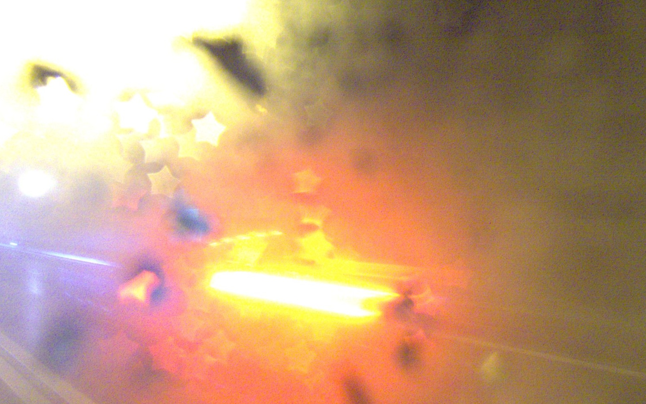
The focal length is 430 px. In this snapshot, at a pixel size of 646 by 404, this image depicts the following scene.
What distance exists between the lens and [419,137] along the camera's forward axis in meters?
7.18

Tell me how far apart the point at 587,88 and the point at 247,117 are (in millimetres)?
7022

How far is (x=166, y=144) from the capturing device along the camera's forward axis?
1292 centimetres

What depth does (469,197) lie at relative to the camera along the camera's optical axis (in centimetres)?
660

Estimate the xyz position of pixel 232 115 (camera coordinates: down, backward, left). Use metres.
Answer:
(-2.02, -10.50, 2.17)

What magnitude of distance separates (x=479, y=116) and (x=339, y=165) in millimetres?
2933

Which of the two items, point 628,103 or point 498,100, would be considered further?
point 498,100

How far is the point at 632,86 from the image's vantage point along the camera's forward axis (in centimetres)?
510

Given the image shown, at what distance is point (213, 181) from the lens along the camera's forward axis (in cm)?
1148

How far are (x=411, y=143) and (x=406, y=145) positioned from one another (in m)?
0.12

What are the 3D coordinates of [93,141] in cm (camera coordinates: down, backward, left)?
(-216, -1631, 851)

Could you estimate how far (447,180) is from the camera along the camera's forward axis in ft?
22.4

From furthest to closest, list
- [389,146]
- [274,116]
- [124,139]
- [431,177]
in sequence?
[124,139] → [274,116] → [389,146] → [431,177]

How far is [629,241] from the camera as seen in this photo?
5.11 m

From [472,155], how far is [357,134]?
2.26 m

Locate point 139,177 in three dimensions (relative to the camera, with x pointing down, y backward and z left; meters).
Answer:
(-0.77, -14.59, 6.12)

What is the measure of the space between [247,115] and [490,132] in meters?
5.80

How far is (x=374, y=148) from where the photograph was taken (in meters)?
7.81

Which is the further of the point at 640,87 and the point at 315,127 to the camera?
the point at 315,127

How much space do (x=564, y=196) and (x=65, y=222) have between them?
66.5ft

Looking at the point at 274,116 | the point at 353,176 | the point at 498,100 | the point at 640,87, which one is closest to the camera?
the point at 640,87

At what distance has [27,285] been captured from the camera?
364 inches

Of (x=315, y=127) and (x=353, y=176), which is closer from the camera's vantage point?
(x=353, y=176)
